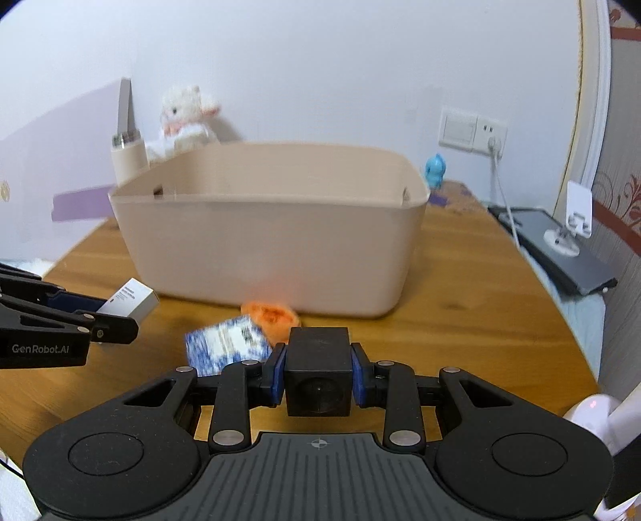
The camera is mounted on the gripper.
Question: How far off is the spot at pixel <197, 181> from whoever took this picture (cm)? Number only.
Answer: 38.3

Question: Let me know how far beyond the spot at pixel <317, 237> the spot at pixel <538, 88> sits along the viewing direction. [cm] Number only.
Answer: 24.6

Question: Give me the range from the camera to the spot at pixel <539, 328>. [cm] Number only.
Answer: 25.9

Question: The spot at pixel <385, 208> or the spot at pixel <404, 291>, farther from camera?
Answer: spot at pixel <404, 291>

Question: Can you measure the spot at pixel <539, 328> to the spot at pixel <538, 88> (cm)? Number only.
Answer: 62.4

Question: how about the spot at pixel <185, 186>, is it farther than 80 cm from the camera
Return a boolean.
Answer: false

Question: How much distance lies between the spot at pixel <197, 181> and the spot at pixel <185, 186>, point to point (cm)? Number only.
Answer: 2.2

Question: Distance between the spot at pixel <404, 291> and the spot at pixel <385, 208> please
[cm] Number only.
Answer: 13.8

